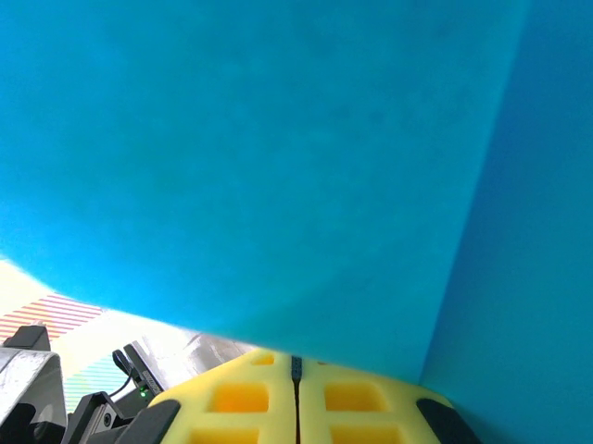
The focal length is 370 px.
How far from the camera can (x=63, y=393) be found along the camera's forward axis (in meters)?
0.130

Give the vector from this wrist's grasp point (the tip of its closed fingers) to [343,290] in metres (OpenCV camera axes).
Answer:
(0.007, -0.024, -0.034)

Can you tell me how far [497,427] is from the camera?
0.056m

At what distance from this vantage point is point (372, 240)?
53 millimetres

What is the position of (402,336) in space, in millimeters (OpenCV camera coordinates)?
(18, 19, 61)

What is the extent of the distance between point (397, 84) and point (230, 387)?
0.061 metres

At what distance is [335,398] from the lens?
7.1cm

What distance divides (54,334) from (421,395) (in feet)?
2.473

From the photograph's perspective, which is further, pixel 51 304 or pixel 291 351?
pixel 51 304

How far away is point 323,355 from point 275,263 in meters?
0.023

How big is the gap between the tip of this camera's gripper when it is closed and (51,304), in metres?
0.693

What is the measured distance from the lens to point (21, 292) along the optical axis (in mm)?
595

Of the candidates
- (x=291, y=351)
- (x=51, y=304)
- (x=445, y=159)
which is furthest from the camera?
(x=51, y=304)

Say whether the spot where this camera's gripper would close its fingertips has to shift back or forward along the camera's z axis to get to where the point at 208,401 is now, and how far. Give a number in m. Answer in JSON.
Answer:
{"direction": "back", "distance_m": 0.029}

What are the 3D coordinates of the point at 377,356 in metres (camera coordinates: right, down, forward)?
(0.015, 0.024, 0.064)

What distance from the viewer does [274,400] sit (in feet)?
0.209

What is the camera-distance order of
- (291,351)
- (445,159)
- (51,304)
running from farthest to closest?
(51,304) > (291,351) > (445,159)

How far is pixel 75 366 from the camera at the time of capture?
26.98 inches

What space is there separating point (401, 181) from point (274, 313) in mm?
32

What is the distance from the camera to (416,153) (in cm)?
4.6

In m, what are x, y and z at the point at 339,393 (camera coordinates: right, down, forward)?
(0.009, 0.033, 0.071)

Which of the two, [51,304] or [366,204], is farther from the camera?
[51,304]

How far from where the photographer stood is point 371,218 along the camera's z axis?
2.04 inches

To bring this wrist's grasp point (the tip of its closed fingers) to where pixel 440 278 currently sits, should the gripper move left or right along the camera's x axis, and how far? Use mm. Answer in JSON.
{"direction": "right", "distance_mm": 20}

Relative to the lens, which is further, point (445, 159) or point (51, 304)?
point (51, 304)

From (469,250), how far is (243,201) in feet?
0.108
